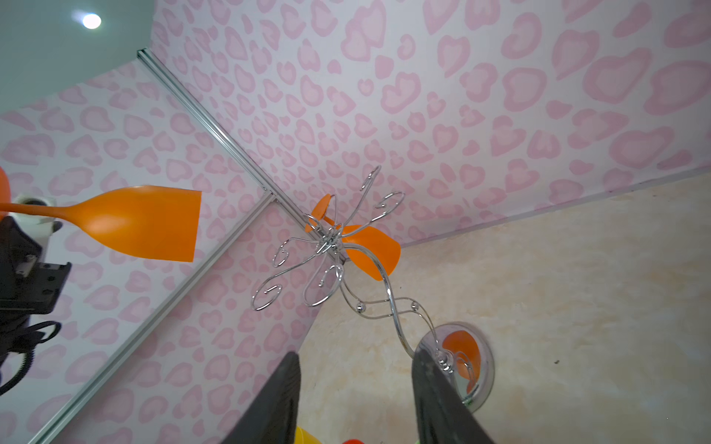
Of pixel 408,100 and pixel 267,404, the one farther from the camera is pixel 408,100.
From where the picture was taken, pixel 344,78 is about twenty-three inches away.
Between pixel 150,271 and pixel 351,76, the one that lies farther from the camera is pixel 150,271.
